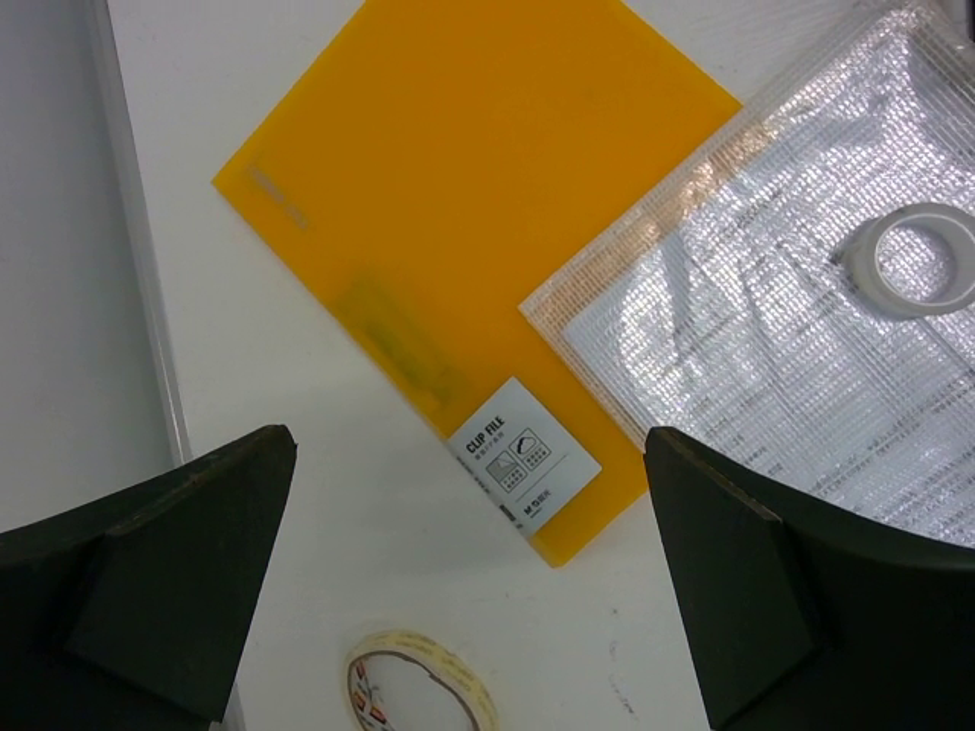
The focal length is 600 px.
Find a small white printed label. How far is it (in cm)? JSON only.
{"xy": [523, 457], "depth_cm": 32.9}
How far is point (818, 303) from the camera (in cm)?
29.1
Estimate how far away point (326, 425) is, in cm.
37.3
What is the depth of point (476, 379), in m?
0.34
